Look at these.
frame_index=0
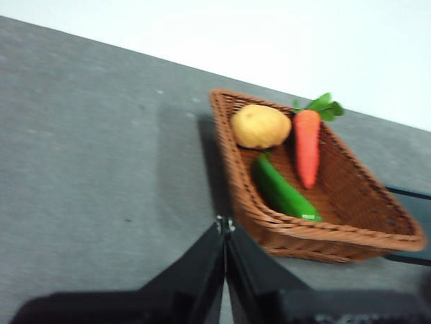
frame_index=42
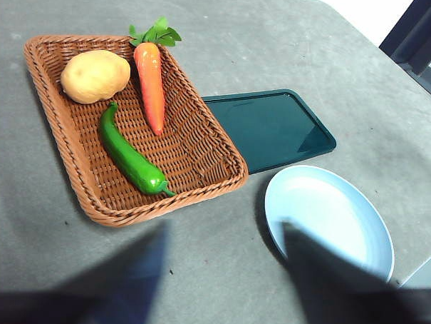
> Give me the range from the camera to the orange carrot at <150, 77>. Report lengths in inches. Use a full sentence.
The depth of the orange carrot at <150, 77> is 18.5 in.
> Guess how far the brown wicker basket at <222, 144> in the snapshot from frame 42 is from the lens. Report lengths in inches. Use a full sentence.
The estimated depth of the brown wicker basket at <222, 144> in the snapshot from frame 42 from the camera is 16.5 in.
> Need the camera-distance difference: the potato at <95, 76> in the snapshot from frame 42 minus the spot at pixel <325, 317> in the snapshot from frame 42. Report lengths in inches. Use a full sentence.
Behind the spot at pixel <325, 317> in the snapshot from frame 42, at a greater camera distance, sits the potato at <95, 76> in the snapshot from frame 42, by 13.2 in.
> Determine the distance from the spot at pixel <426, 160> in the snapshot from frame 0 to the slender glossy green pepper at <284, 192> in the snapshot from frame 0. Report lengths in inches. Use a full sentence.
As the crow flies, the spot at pixel <426, 160> in the snapshot from frame 0 to the slender glossy green pepper at <284, 192> in the snapshot from frame 0 is 21.6 in.
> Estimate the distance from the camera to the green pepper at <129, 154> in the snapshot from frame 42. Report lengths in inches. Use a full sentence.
The depth of the green pepper at <129, 154> in the snapshot from frame 42 is 15.2 in.
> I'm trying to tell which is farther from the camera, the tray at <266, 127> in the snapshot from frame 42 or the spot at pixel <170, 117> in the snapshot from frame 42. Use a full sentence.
Ranking the tray at <266, 127> in the snapshot from frame 42 and the spot at pixel <170, 117> in the snapshot from frame 42 by depth, the farther comes out as the tray at <266, 127> in the snapshot from frame 42.
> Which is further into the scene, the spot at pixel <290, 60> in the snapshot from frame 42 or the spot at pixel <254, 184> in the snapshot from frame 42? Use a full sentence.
In terms of distance to the camera, between the spot at pixel <290, 60> in the snapshot from frame 42 and the spot at pixel <254, 184> in the snapshot from frame 42 the larger belongs to the spot at pixel <290, 60> in the snapshot from frame 42.
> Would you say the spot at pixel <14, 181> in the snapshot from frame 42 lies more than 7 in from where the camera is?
Yep
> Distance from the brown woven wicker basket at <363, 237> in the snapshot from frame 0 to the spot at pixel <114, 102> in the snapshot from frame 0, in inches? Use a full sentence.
A straight line from the spot at pixel <114, 102> in the snapshot from frame 0 to the brown woven wicker basket at <363, 237> in the snapshot from frame 0 would be 15.2 in long.
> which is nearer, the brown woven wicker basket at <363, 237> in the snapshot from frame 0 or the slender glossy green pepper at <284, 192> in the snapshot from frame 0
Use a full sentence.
Of the brown woven wicker basket at <363, 237> in the snapshot from frame 0 and the slender glossy green pepper at <284, 192> in the snapshot from frame 0, the lower depth value goes to the brown woven wicker basket.
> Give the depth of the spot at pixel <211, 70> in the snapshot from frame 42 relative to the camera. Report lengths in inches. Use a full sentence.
The estimated depth of the spot at pixel <211, 70> in the snapshot from frame 42 from the camera is 24.6 in.
